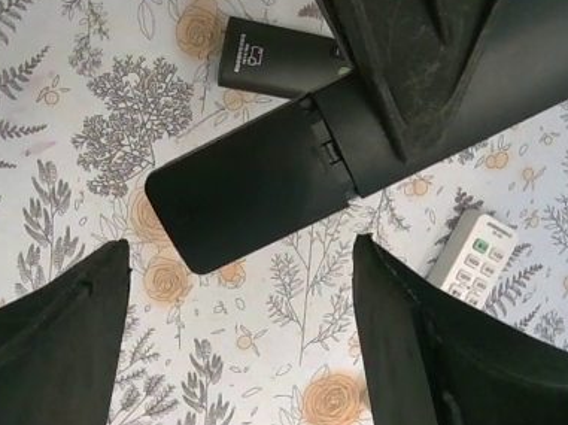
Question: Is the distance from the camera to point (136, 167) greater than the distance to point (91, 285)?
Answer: Yes.

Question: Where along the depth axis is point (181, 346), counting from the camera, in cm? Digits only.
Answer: 36.3

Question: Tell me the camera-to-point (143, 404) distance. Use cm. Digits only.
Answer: 36.4

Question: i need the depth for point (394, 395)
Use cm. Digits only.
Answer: 10.8

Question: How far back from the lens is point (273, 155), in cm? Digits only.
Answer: 17.9

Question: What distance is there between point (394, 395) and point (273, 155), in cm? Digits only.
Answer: 8.9

